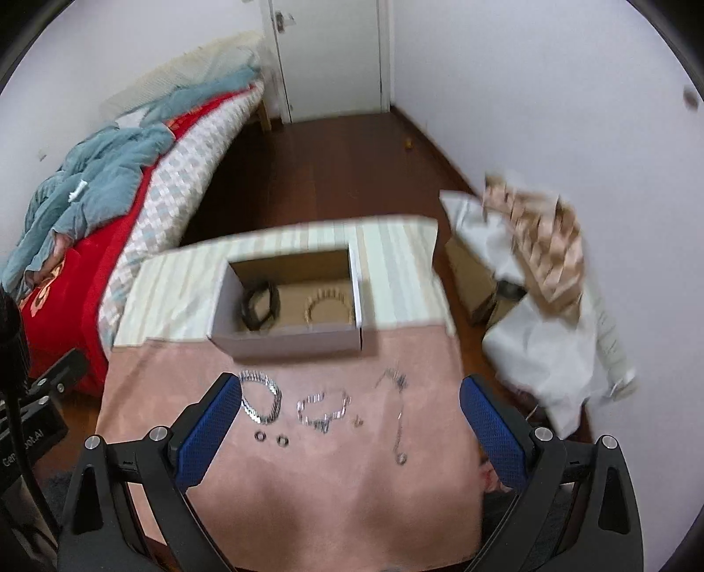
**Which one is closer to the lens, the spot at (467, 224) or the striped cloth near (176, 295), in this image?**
striped cloth near (176, 295)

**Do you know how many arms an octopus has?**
An octopus has eight arms.

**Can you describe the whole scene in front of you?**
I'm looking at a surface covered with a pink cloth and a striped cloth, with silver-coloured jewellery in front of an open box that holds a dark band and a pale one. A bed with red and blue-grey bedding is on the left, and white and brown bags are piled on the right. A white door stands at the far end of the room.

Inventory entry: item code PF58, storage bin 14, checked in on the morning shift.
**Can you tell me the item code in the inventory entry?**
The item code is PF58.

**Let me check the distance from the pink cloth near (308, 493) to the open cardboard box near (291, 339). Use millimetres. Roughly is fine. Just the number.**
185

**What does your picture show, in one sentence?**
It shows several small pieces of jewellery and an open box on a cloth-covered surface in a room with a bed and a white door.

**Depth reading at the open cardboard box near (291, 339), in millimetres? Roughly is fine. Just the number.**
303

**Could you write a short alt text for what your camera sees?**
Silver-coloured jewellery laid out on a pink cloth in front of an open box, between two gripper fingers.

